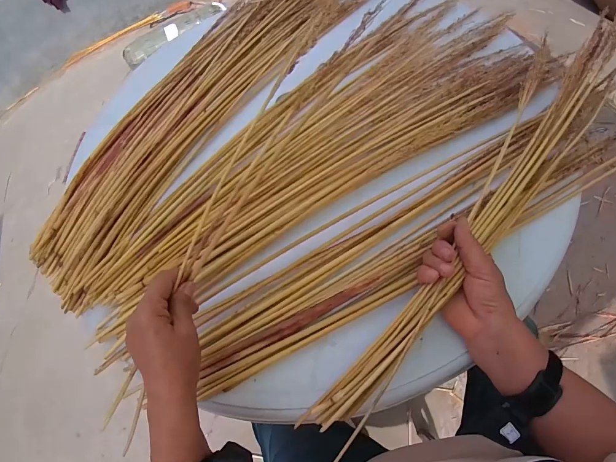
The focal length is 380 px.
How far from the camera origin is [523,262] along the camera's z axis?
0.372 meters

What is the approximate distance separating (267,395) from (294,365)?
47 mm

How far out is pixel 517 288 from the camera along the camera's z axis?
14.36 inches

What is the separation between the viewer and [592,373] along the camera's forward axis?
85.7 cm

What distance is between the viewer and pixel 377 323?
395mm

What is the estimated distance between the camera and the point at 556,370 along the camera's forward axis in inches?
11.26

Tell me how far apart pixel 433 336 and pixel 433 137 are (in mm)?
251

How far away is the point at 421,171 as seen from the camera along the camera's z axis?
1.477 feet

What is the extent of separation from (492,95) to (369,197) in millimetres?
248

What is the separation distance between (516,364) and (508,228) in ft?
0.475

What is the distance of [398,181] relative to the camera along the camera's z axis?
448 millimetres

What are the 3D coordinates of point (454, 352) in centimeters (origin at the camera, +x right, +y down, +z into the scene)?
(15.0, 12.6, 35.5)

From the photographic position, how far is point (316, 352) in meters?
0.390

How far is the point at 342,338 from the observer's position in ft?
1.286

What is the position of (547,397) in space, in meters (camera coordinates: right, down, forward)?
(0.224, 0.156, 0.277)

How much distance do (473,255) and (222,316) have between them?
0.278 m

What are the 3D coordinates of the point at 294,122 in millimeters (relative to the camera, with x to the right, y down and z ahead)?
(-21, -157, 531)
